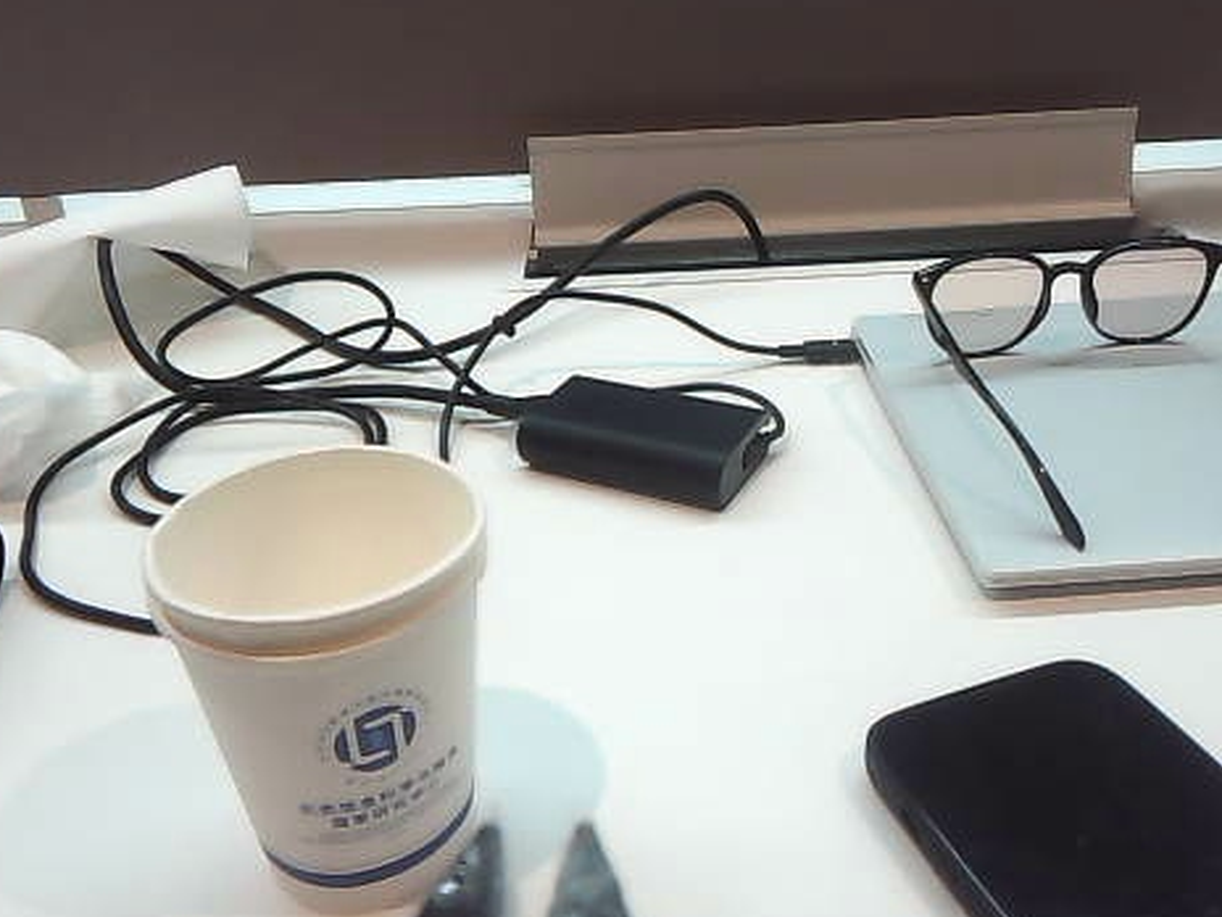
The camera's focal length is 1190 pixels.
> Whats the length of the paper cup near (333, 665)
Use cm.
approx. 10.9 centimeters
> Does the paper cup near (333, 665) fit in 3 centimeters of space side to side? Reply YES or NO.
NO
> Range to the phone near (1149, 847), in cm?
approx. 28.7 centimeters
